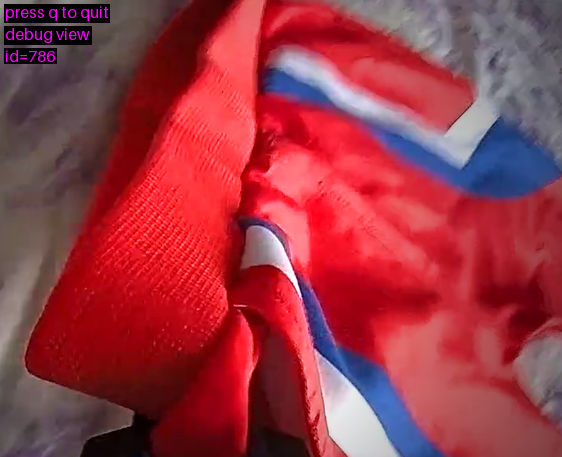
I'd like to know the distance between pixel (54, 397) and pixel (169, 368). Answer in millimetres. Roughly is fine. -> around 51 mm
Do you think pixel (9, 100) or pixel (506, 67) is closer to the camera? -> pixel (9, 100)
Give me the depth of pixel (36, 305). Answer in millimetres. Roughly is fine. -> around 143 mm
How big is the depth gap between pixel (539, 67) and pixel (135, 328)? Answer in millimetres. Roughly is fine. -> around 417 mm
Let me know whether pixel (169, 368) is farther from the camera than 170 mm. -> no
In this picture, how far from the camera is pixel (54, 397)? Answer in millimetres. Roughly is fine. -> around 135 mm
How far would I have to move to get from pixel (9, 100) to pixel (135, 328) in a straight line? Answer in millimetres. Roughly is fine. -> around 114 mm
